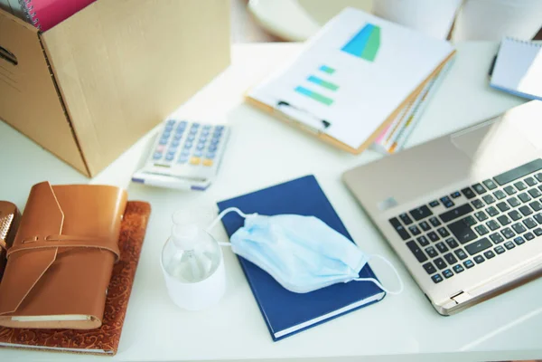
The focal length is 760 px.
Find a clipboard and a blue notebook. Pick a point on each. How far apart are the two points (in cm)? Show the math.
Clipboard: at (322, 129), depth: about 118.0 cm
Blue notebook: at (268, 290), depth: about 100.2 cm
Gap in the image plane: about 23.8 cm
Depth gap = 118.0 - 100.2 = 17.8 cm
Straight-line distance = sqrt(gap in the image plane^2 + depth gap^2) = sqrt(23.8^2 + 17.8^2) = 29.7 cm
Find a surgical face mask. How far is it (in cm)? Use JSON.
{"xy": [301, 251], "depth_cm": 102.4}
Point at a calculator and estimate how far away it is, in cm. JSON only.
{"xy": [183, 156], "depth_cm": 113.2}
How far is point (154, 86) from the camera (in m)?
1.152
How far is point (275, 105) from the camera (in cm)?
122.2
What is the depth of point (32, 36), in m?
0.953
